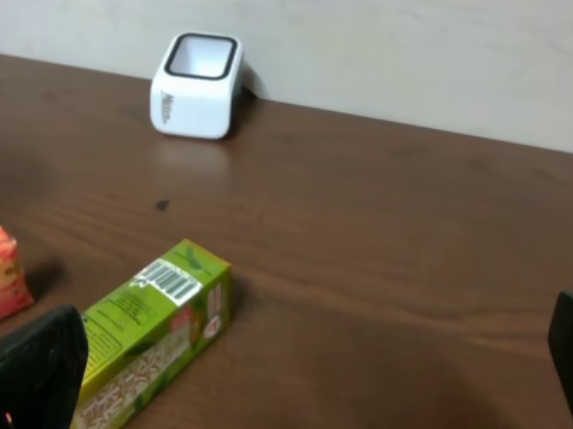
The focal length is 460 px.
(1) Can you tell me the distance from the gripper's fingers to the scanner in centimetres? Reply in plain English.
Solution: About 41.7 centimetres.
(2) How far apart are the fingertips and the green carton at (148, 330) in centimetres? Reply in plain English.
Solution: 14.9 centimetres in a straight line.
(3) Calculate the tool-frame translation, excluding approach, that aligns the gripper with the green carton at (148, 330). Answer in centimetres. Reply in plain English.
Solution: Go 7.6 centimetres to the left and 8.7 centimetres down.
